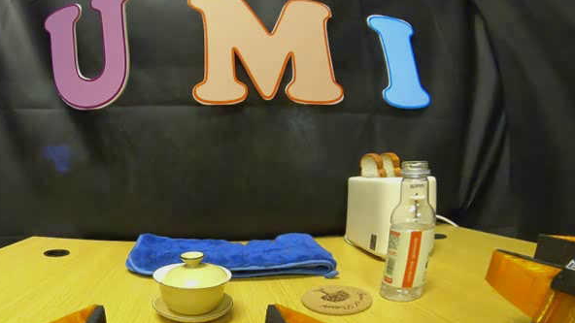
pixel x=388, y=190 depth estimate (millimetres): 517
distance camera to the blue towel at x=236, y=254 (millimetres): 443
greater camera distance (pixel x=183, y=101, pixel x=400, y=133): pixel x=400, y=133
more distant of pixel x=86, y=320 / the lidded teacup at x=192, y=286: lidded teacup at x=192, y=286
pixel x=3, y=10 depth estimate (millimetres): 467
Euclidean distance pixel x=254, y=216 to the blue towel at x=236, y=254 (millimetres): 215
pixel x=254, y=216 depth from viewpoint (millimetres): 656
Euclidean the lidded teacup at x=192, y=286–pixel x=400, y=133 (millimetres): 640
